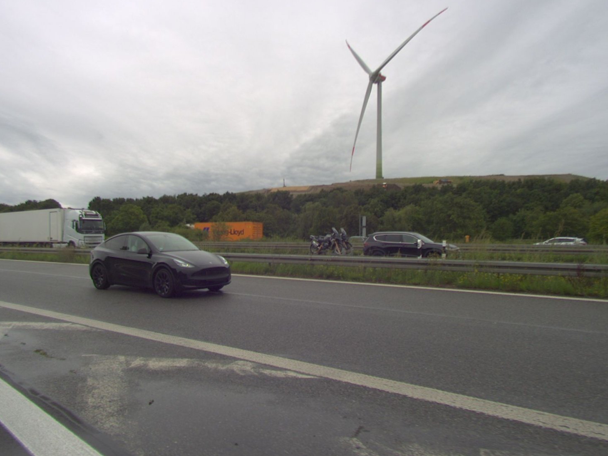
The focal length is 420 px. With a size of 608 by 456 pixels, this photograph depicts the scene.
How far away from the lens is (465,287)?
37.5 feet

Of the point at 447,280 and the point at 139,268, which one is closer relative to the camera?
the point at 139,268

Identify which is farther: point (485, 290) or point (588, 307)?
point (485, 290)

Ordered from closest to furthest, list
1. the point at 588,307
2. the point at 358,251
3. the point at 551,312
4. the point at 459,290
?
the point at 551,312, the point at 588,307, the point at 459,290, the point at 358,251

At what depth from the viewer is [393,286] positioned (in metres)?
11.8

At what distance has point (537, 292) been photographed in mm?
10560

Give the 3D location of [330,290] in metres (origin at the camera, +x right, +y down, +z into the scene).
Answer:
(0.67, 1.58, 10.90)

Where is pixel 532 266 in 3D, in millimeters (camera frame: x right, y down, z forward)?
(5924, 968, 11283)

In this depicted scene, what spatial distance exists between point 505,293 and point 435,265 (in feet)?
7.83

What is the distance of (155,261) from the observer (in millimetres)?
11138

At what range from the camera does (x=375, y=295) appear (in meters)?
9.96

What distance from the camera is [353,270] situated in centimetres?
1383

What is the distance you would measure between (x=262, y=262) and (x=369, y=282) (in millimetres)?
5069

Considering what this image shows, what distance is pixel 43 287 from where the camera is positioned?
1124 centimetres

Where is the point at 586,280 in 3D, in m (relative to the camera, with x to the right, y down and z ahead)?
(6.72, 1.22, 10.48)

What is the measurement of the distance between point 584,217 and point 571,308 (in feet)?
295

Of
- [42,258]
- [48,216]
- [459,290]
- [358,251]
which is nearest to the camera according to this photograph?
[459,290]

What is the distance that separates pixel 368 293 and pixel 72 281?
936 centimetres

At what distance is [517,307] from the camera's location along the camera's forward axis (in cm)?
843

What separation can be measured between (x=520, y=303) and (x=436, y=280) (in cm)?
351

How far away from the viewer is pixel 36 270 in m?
17.1

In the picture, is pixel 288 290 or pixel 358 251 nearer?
pixel 288 290

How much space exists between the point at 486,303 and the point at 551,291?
2.61 m
